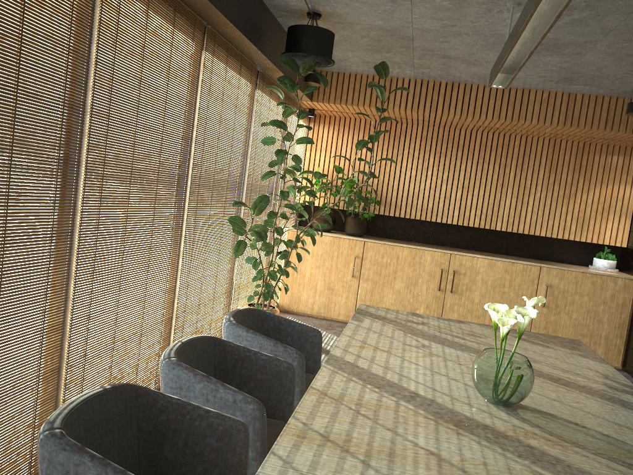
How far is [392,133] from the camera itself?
8.43m

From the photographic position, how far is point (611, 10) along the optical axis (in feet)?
13.7

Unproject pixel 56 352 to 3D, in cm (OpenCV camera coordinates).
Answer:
(-147, 65, 310)

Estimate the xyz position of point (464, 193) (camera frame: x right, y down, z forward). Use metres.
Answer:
(2.24, -0.67, 8.28)

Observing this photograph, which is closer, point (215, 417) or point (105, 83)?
point (215, 417)

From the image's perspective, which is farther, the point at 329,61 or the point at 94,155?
the point at 329,61

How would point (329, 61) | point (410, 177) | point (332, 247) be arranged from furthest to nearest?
1. point (410, 177)
2. point (332, 247)
3. point (329, 61)

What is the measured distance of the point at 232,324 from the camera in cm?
360

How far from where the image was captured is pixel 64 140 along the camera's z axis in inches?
120

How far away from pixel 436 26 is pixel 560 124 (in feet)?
9.11

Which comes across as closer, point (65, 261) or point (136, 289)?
point (65, 261)

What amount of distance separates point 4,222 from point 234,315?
1599 mm

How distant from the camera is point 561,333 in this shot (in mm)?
7564

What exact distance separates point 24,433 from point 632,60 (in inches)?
231

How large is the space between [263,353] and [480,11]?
3.32 m

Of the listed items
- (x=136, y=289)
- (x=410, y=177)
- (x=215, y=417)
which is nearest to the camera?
(x=215, y=417)

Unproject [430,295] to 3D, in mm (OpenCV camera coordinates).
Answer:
(1635, 837, 7858)

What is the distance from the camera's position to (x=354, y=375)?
111 inches

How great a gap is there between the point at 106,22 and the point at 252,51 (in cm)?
214

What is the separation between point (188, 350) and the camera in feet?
9.83

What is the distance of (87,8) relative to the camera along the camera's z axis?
294 centimetres

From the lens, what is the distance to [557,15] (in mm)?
2793

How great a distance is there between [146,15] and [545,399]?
3.30 meters
